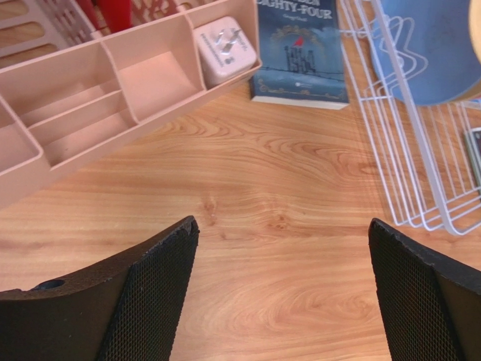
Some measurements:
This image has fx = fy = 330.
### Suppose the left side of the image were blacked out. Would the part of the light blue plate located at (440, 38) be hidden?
No

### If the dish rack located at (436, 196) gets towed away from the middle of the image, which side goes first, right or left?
Right

